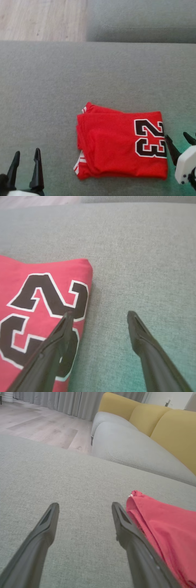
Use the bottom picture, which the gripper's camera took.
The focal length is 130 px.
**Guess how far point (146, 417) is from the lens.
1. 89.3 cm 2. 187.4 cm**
2

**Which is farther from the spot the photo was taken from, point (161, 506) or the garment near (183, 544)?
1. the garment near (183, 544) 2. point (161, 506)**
2

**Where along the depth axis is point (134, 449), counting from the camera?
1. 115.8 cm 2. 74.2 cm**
2

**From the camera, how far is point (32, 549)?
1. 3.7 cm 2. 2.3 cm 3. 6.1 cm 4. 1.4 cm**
3

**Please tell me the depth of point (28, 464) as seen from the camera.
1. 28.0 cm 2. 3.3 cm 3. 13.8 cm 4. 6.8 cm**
1

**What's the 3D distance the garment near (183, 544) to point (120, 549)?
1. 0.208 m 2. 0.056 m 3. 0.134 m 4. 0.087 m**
4

